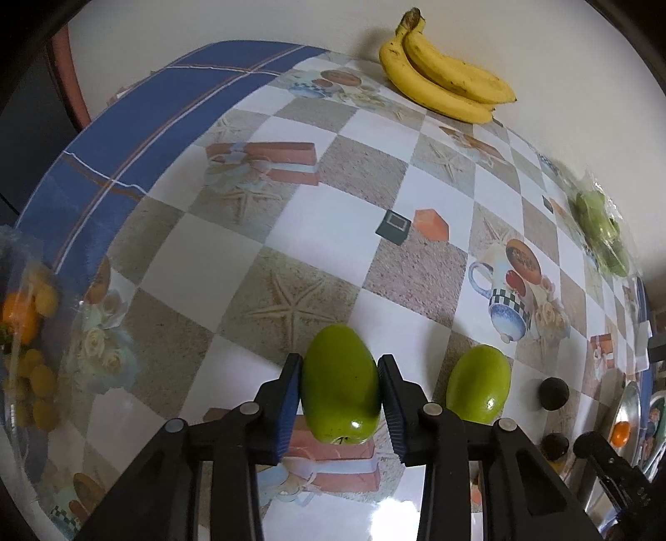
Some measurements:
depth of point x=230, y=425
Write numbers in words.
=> Seven centimetres
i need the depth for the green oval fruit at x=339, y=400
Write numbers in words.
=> Ten centimetres
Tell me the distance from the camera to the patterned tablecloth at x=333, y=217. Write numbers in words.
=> Seventeen centimetres
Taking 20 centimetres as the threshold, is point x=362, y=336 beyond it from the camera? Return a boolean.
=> False
